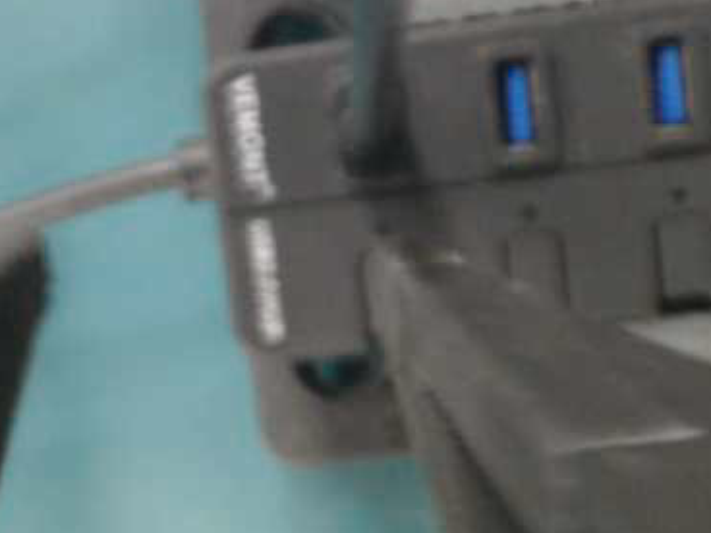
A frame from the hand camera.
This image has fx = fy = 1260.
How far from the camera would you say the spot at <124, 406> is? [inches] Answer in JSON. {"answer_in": 9.4}
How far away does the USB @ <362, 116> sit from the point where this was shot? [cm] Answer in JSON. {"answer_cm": 17.4}
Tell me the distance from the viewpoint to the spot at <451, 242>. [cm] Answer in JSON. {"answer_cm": 17.9}
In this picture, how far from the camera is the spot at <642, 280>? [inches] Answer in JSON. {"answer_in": 7.1}
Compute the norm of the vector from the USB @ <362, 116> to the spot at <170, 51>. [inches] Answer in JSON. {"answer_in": 2.7}
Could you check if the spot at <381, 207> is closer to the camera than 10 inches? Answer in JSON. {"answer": true}
